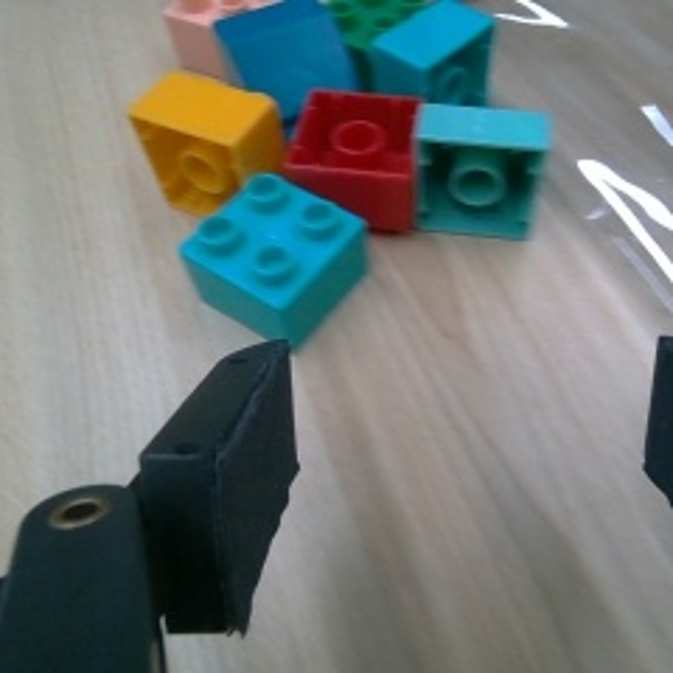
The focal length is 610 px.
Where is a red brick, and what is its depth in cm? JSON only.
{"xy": [354, 155], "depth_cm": 15.4}
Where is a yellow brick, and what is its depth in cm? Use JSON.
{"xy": [197, 138], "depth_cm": 14.5}
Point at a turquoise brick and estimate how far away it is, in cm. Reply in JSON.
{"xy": [480, 166], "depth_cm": 15.0}
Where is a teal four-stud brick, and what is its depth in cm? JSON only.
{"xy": [276, 256], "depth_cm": 13.8}
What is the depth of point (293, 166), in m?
0.151
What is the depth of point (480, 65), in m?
0.179
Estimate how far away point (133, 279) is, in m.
0.160
